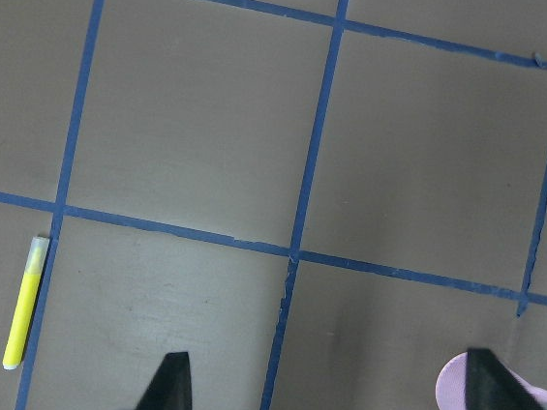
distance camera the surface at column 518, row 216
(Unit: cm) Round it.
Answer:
roughly 46 centimetres
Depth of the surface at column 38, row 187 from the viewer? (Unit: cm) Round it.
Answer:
roughly 46 centimetres
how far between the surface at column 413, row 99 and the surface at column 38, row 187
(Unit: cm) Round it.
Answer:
roughly 39 centimetres
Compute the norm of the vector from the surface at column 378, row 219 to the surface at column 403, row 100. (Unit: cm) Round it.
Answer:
roughly 13 centimetres
